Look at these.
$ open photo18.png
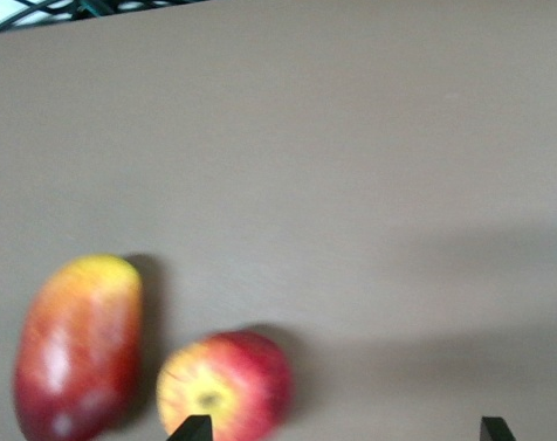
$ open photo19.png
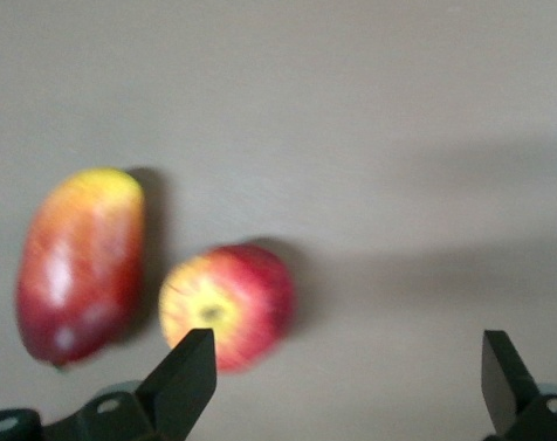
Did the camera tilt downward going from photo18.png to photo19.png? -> yes
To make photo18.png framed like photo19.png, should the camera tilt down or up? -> down
